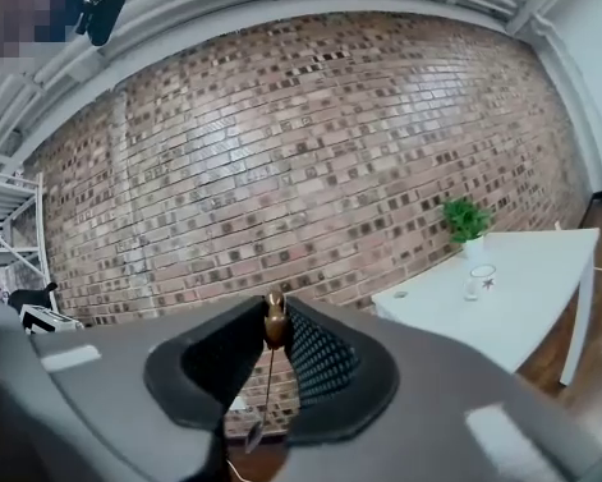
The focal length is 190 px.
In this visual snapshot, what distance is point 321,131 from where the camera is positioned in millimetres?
775

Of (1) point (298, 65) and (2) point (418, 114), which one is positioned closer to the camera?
(1) point (298, 65)

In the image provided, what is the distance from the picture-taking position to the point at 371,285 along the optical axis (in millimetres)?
839

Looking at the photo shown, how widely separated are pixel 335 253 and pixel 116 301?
3.690ft

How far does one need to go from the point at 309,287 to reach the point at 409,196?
599 mm

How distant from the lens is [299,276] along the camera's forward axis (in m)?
0.81

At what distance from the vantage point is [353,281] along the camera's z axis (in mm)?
831

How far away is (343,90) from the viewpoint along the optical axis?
76.7 cm

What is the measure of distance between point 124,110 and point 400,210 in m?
1.58

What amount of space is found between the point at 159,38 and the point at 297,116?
119.3 centimetres

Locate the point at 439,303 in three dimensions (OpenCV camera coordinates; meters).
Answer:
(0.463, 0.224, 0.597)

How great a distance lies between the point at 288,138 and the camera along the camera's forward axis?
76.6cm

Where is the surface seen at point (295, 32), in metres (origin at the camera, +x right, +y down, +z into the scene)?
(0.011, -1.173, 0.720)

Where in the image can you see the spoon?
[274, 324]

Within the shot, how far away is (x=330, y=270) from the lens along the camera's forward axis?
2.691 feet

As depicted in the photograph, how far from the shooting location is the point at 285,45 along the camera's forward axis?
724 mm

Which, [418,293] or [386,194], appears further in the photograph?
[386,194]
